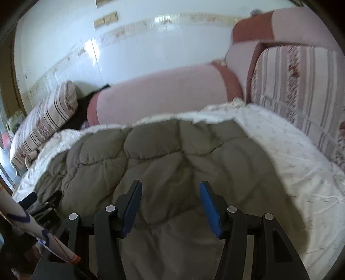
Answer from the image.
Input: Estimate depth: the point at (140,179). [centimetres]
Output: 16.8 centimetres.
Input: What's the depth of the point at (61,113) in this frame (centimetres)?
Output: 54.5 centimetres.
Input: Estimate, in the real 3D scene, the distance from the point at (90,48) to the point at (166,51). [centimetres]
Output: 53.9 centimetres.
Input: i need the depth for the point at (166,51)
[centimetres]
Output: 66.6 centimetres.
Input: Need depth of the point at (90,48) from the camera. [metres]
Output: 0.580 metres.
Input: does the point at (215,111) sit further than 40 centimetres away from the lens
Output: Yep.
